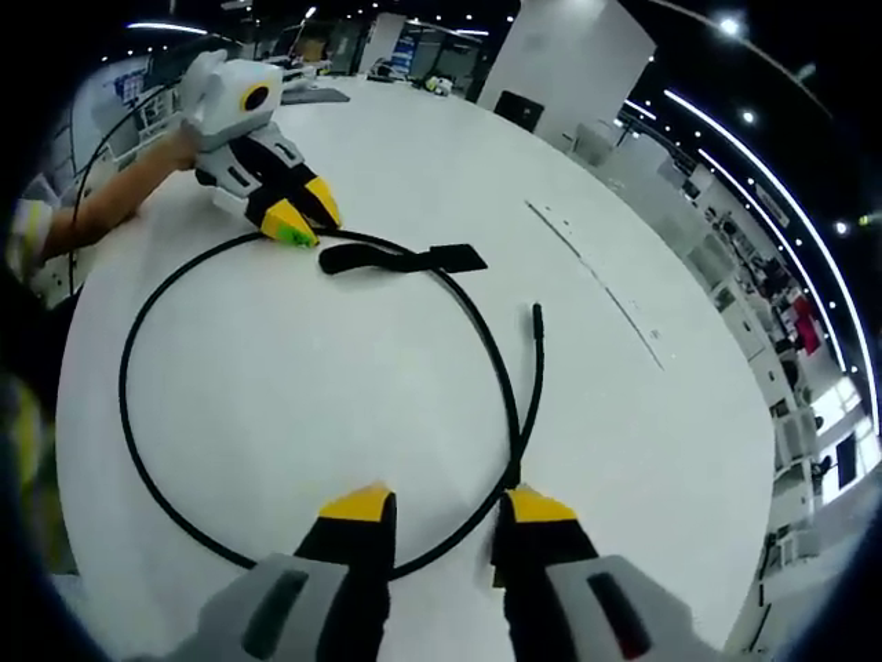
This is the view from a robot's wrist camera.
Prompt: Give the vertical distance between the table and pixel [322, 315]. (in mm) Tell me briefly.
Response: It's 0 millimeters up.

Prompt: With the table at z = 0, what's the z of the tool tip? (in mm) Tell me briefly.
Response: The tips are 23 millimeters up.

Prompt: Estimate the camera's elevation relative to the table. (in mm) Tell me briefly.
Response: It's 151 millimeters up.

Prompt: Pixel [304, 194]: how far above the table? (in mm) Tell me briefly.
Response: Its height is 30 millimeters.

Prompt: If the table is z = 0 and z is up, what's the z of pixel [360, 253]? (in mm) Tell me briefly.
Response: It's 18 millimeters up.

